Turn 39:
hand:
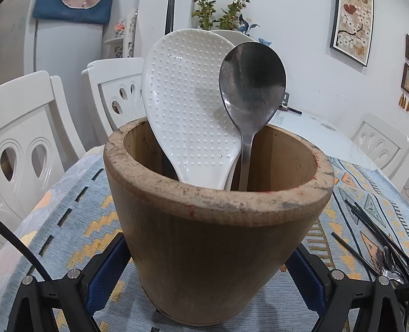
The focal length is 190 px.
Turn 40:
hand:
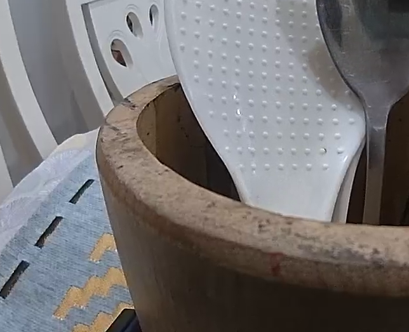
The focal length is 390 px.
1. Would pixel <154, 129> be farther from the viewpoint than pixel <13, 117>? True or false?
false
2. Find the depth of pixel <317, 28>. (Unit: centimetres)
9.2cm
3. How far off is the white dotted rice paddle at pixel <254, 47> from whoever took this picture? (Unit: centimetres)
9.1cm
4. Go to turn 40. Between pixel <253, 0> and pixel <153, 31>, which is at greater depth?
pixel <153, 31>
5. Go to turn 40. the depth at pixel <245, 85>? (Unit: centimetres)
9.1cm
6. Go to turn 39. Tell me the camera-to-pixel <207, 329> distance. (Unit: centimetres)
9.8cm
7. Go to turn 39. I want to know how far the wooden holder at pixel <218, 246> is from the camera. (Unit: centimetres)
4.2cm
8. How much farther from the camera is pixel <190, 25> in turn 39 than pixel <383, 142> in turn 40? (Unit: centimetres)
54.1cm
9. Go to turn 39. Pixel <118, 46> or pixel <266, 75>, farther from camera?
pixel <118, 46>
